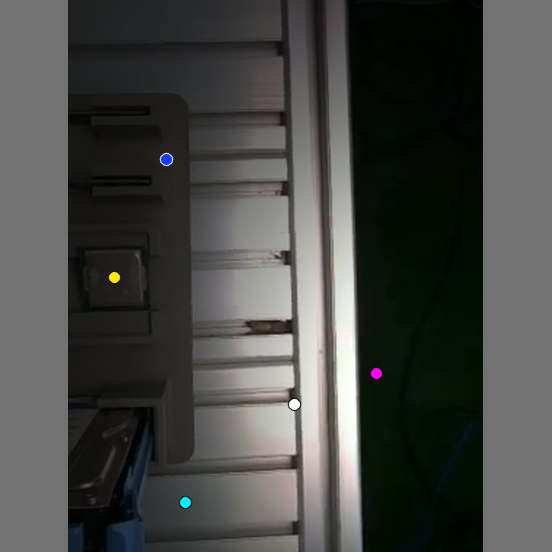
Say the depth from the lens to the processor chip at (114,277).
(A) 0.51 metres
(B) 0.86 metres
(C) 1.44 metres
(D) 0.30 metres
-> (D)
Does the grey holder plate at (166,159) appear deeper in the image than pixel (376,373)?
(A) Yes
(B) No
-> (B)
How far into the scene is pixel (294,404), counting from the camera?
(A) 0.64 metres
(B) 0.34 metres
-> (B)
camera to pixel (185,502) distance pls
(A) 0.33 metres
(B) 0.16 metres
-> (A)
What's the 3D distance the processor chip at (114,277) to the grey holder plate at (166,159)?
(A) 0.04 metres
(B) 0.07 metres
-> (B)
